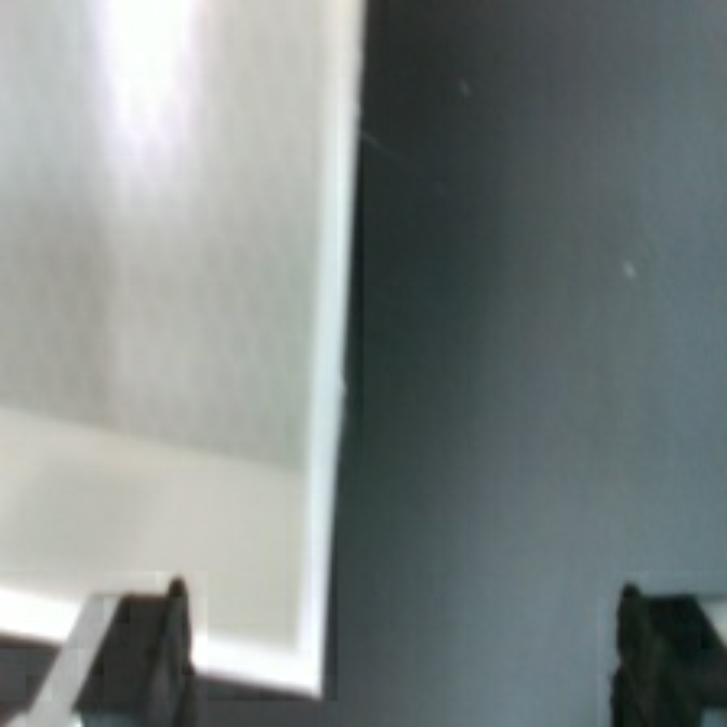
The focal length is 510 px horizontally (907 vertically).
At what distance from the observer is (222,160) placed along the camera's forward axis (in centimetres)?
12.1

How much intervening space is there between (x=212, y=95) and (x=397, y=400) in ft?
0.201

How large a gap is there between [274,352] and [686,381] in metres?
0.107

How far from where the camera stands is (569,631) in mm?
147

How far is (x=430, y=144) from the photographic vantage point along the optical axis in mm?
122

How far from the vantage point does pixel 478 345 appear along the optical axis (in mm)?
131

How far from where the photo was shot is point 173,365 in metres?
0.130

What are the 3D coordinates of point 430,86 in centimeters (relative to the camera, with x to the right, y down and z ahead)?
(1.4, -3.6, 11.9)

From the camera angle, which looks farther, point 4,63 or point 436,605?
point 436,605

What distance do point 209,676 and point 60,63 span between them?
0.320 ft

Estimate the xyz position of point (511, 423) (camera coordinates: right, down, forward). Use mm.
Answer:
(38, 10, 135)

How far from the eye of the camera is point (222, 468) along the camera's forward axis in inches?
5.30

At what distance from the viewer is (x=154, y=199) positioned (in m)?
0.123

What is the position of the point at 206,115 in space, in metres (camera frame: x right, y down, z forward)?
(-0.038, -0.032, 0.119)

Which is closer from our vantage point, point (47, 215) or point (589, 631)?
point (47, 215)

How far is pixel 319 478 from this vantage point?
13.7 cm

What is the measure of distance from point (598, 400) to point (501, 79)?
5.4 centimetres

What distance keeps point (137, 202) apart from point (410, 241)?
2.58 inches

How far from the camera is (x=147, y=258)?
0.125 meters
